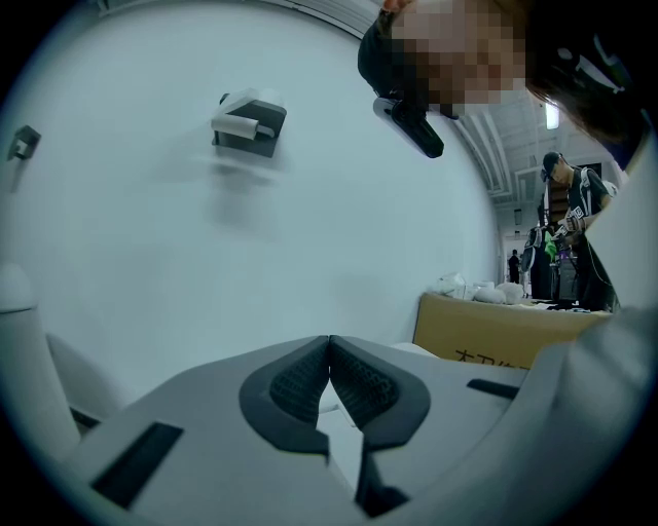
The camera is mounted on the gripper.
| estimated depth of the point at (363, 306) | 0.54 m |
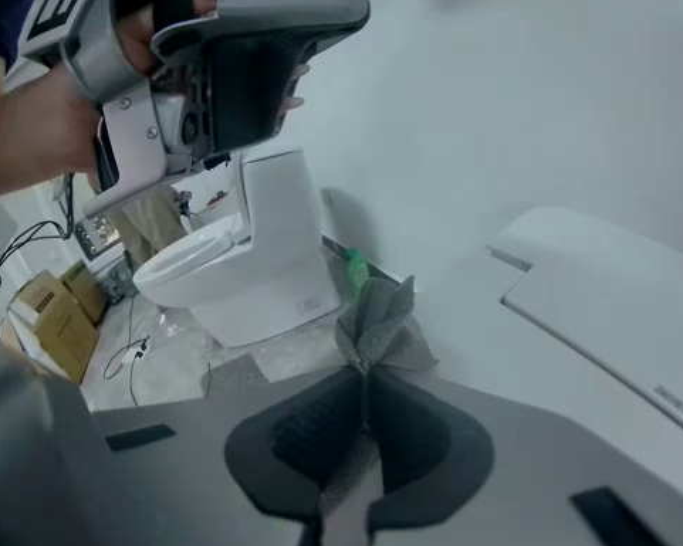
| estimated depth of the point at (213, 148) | 0.11 m |
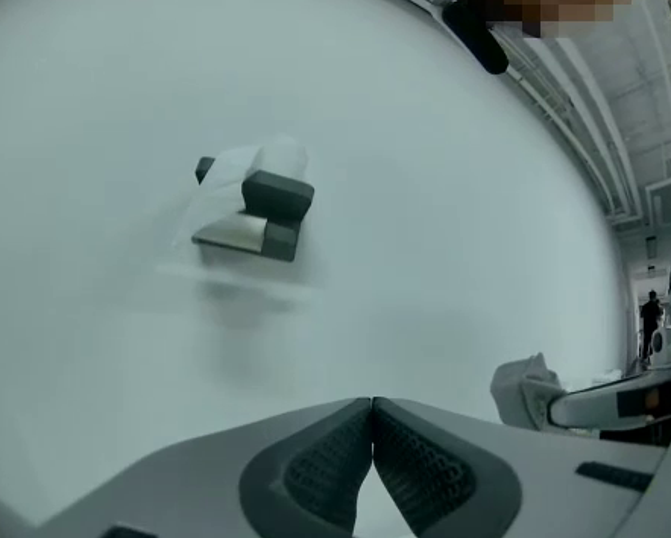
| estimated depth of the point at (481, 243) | 0.58 m |
